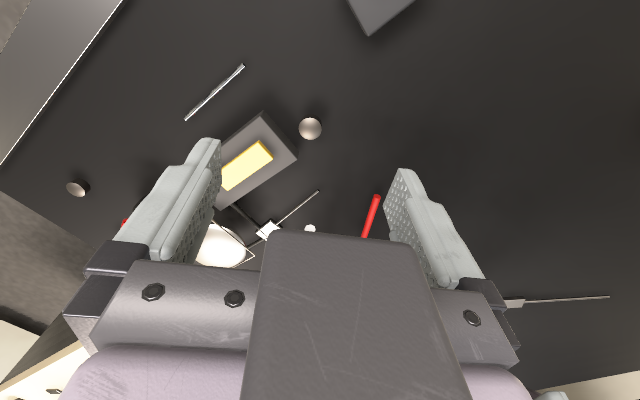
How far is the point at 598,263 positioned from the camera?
684 millimetres

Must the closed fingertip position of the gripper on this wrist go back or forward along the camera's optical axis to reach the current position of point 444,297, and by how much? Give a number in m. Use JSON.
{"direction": "back", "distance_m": 0.080}

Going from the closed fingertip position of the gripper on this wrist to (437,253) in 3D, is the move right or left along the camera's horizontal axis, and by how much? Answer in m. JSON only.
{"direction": "right", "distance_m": 0.051}

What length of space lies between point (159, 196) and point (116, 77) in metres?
0.51

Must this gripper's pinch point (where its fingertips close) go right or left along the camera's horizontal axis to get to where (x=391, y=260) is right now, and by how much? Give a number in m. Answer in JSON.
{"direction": "right", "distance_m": 0.020}

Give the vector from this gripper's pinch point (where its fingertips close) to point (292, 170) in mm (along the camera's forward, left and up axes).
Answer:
(405, 49, 45)

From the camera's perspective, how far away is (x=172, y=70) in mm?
460

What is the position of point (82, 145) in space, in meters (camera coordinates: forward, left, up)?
(0.547, 0.461, 0.106)

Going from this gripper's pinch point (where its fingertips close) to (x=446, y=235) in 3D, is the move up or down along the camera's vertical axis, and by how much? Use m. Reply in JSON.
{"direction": "down", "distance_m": 0.028}

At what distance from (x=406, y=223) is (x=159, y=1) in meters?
0.48

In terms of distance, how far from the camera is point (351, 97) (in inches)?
18.68

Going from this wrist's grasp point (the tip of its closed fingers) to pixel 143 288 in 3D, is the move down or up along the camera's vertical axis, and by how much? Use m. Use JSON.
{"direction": "down", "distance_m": 0.034}

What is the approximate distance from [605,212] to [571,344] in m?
0.57

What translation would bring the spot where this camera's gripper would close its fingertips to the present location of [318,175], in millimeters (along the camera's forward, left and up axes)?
(409, -3, 36)

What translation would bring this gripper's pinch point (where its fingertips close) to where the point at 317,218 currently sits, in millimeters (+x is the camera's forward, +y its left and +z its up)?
(476, 0, -55)

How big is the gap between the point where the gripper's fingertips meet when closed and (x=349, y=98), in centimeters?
35.9

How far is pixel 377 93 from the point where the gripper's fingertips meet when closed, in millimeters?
366

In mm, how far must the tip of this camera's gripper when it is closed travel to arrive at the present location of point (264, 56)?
364

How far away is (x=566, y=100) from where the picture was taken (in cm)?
46.4

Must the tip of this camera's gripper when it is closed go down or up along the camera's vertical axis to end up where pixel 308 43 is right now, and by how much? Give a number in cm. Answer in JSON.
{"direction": "up", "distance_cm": 22.5}
